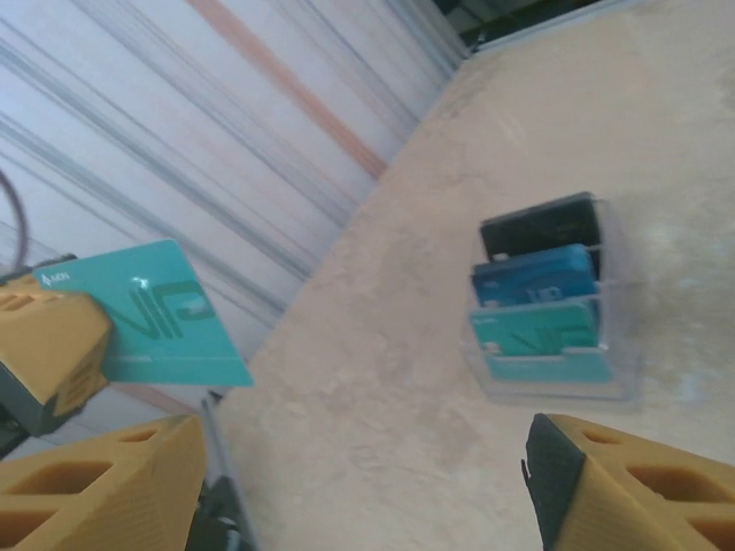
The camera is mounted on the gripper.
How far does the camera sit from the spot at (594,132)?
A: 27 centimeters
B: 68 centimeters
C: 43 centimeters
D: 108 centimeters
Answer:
C
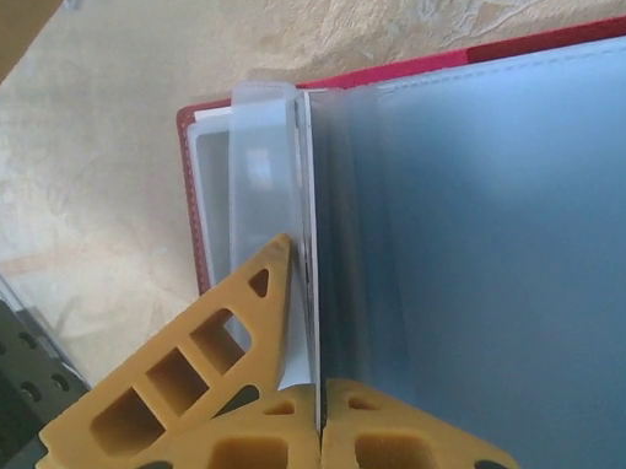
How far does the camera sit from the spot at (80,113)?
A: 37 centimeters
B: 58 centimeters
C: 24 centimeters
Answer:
C
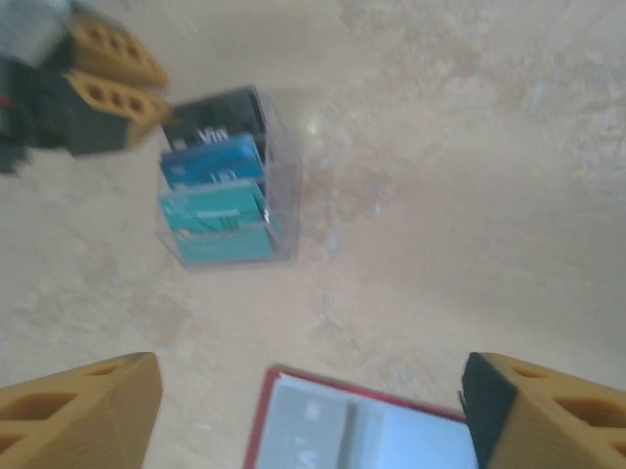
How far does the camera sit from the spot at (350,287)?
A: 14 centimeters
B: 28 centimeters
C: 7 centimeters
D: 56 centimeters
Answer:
B
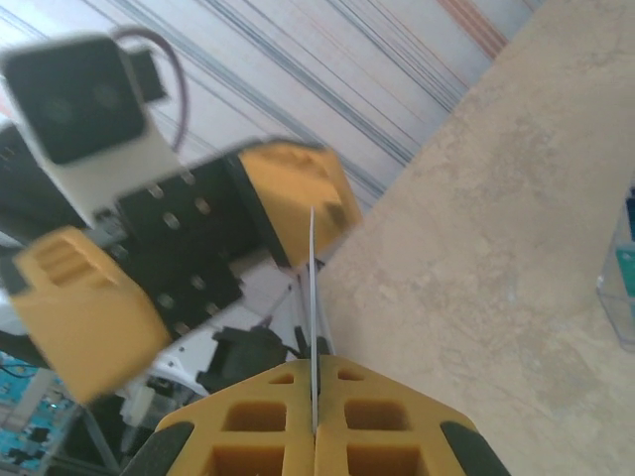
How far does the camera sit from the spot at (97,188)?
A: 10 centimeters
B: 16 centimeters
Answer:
B
